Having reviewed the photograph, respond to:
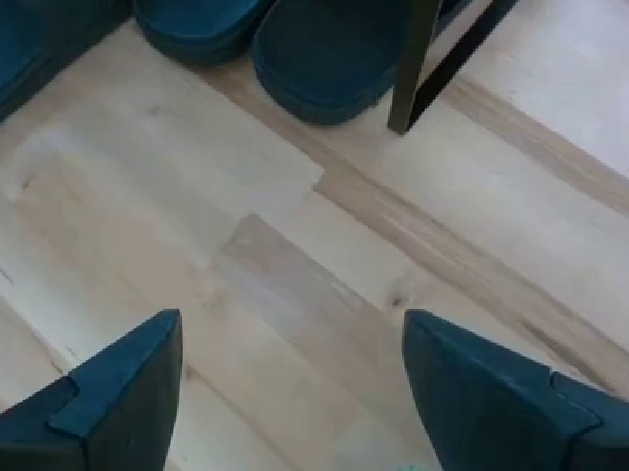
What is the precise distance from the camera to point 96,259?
11.15 inches

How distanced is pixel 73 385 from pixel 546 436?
0.206 feet

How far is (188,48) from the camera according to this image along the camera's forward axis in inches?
10.68

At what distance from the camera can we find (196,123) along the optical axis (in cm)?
29.3

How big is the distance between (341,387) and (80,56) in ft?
0.84

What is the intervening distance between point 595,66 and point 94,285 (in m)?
0.30

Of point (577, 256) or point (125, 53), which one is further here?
point (125, 53)

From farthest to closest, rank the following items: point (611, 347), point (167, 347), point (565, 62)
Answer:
point (565, 62), point (611, 347), point (167, 347)

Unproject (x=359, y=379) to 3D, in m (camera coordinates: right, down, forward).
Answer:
(0.023, 0.075, 0.265)

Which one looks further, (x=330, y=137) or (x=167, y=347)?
(x=330, y=137)

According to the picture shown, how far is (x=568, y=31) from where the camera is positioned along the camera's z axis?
28.9cm

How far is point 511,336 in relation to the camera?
10.41 inches

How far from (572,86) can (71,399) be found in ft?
0.97

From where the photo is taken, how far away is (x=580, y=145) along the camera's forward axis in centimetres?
27.8

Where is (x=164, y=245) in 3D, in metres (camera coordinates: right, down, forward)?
(-0.087, 0.006, 0.282)

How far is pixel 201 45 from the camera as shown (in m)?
0.27

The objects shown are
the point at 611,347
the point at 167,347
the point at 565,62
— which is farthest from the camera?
the point at 565,62

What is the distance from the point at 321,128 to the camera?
288 mm

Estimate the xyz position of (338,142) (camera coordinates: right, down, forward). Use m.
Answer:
(0.013, -0.052, 0.286)

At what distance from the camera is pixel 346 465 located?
25.8cm

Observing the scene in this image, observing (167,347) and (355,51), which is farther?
(355,51)

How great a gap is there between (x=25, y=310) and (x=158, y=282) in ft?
0.28

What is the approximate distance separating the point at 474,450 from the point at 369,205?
0.20m
